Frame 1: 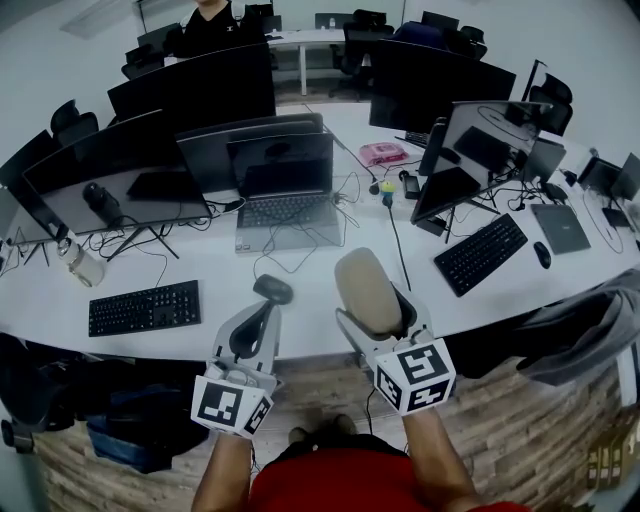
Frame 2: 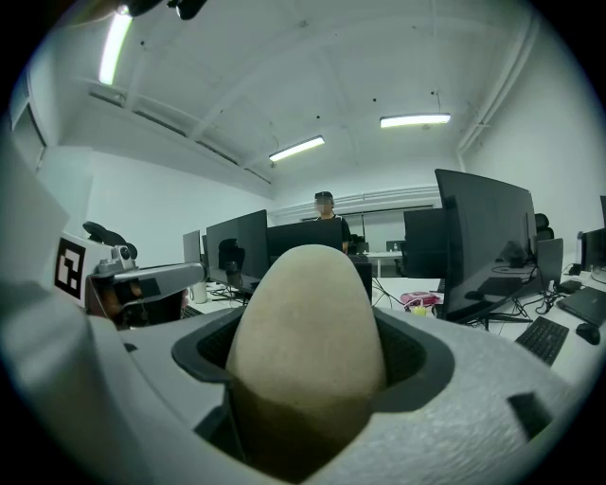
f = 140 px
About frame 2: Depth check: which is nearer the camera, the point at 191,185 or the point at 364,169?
point at 191,185
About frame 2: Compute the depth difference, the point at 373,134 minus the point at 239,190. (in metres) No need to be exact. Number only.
-1.0
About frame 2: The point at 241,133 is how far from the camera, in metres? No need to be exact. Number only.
2.5
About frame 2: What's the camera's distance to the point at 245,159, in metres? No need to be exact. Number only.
3.4
